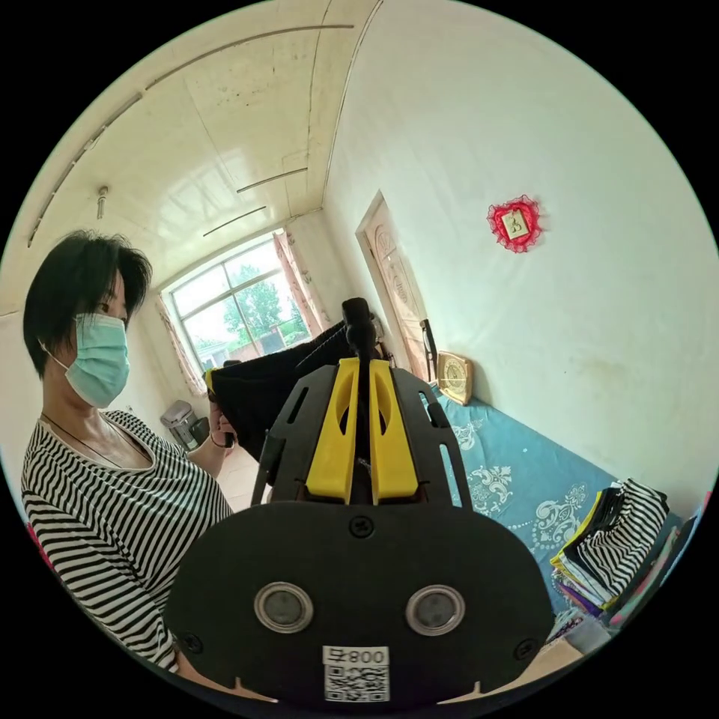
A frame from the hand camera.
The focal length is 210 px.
depth of the point at (x=302, y=195)
Roughly is fine. 250cm
Compare the point at (x=350, y=181) with the point at (x=275, y=315): which one is closer to the camera? the point at (x=350, y=181)
Is the point at (x=368, y=264) more remote from the camera than the point at (x=517, y=443)? yes
Nearer to camera: the point at (x=496, y=331), or the point at (x=344, y=278)? the point at (x=496, y=331)
Length of the straight line joining the point at (x=496, y=331) and the point at (x=302, y=195)? Roughly is fine. 326cm
